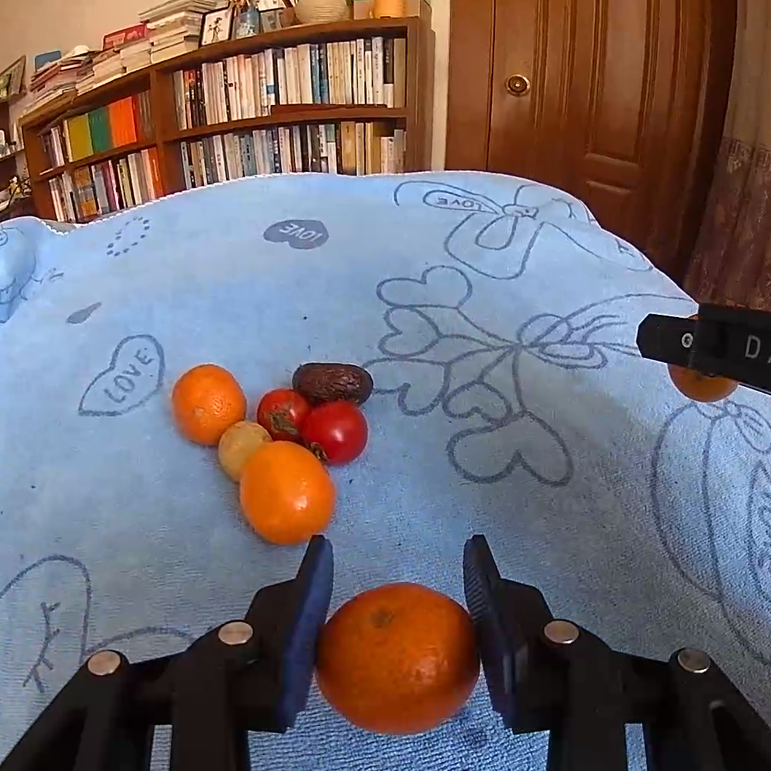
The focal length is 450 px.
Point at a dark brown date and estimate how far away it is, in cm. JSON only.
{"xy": [332, 382], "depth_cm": 20.8}
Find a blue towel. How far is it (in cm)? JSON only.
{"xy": [582, 557], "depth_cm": 17.1}
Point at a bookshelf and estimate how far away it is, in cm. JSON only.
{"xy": [254, 120], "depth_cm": 101.8}
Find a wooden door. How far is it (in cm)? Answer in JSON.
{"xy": [582, 84], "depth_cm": 90.5}
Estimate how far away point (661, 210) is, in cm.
108.2
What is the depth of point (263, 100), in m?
0.992
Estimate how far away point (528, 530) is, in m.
0.181
